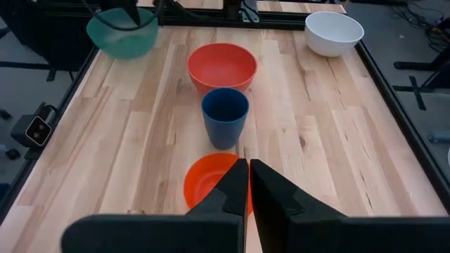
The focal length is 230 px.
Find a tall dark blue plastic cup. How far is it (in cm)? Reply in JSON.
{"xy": [226, 102], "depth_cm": 41.1}
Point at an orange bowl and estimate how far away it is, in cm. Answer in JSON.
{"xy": [211, 166], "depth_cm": 39.7}
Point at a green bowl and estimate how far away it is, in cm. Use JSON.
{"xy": [125, 45], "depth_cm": 55.2}
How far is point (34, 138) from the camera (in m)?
0.403
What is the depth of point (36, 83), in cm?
185.8
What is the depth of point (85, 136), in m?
0.445
